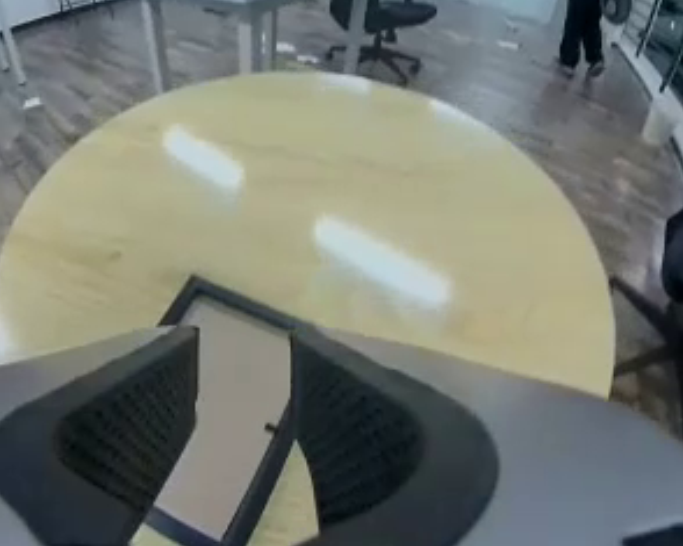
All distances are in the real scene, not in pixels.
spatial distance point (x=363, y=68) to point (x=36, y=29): 138.7 in.
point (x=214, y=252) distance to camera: 11.4 in.
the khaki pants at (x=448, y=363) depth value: Not in this picture.
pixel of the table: (x=440, y=191)
